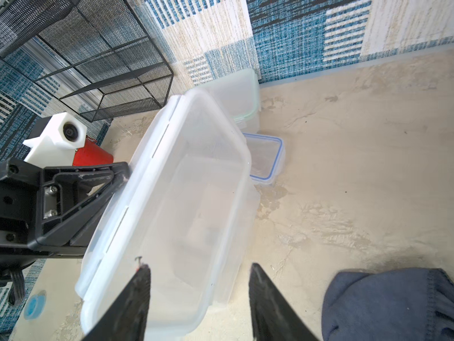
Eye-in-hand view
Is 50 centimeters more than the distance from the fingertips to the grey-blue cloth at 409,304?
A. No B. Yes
B

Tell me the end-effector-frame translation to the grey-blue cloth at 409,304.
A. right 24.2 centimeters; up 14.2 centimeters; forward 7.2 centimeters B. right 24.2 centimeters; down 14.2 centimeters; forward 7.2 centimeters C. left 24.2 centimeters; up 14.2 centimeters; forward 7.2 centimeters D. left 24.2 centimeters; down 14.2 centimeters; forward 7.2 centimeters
B

